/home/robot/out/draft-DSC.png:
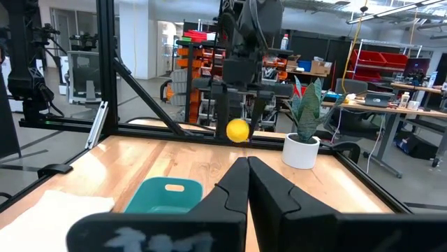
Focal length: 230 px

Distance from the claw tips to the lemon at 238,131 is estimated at 28.9 cm.
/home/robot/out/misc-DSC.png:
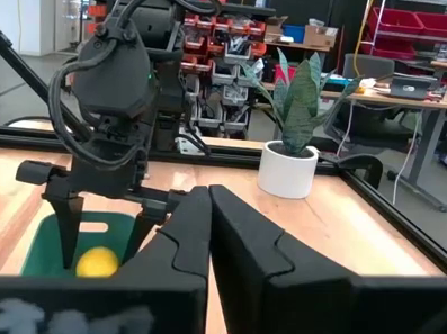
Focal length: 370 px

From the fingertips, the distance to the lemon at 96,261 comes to 28.3 cm.
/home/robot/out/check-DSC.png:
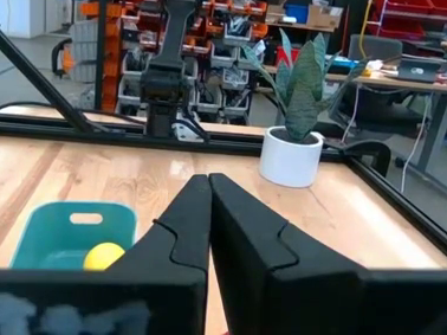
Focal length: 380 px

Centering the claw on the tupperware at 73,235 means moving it 11.2 cm to the left and 19.5 cm down.
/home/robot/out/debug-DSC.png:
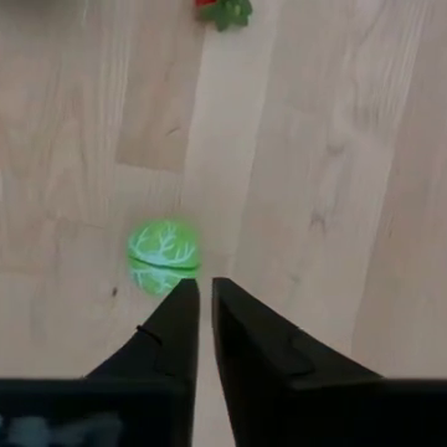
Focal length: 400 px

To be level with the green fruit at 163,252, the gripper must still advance 13.3 cm.
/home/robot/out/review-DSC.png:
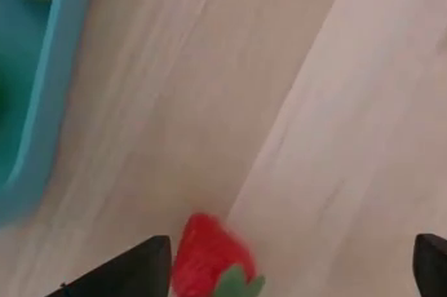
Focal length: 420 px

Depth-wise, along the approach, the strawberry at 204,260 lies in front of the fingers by 3.1 cm.
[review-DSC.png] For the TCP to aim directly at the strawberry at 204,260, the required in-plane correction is 2.7 cm to the left and 2.2 cm down.
